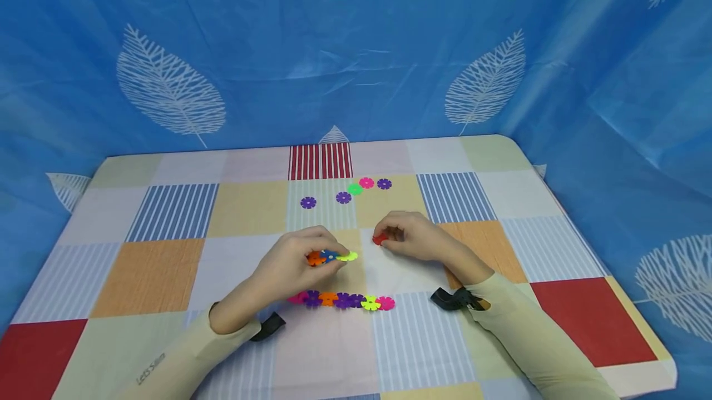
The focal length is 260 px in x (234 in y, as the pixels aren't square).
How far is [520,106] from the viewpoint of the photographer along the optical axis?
628mm

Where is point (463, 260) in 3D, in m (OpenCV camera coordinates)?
(0.170, 0.104, 0.405)

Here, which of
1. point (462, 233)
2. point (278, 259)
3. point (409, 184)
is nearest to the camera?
point (278, 259)

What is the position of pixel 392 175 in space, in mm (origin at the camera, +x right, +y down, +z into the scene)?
(89, -64, 596)

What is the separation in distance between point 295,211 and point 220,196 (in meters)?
0.166

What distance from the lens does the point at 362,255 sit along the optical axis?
480 millimetres

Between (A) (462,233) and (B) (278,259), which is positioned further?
(A) (462,233)

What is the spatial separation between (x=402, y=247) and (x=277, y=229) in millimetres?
242

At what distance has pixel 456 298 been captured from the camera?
41.4 centimetres

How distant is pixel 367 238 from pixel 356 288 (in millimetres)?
106

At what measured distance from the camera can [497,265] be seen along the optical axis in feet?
1.580

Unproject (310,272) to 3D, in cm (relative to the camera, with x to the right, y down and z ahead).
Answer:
(-5.5, 10.5, 33.7)

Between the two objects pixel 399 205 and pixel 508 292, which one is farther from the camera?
pixel 399 205

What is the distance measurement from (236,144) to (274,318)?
439 mm

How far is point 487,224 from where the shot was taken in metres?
0.532

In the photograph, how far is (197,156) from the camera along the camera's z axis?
602 millimetres

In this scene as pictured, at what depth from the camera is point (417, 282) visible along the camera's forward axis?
46.0cm

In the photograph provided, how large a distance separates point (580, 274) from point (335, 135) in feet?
1.909

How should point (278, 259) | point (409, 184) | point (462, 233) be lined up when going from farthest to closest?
point (409, 184), point (462, 233), point (278, 259)

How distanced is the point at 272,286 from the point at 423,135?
21.26 inches

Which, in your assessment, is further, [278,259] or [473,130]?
[473,130]

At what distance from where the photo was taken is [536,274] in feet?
1.558

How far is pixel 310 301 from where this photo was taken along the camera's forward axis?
415 millimetres
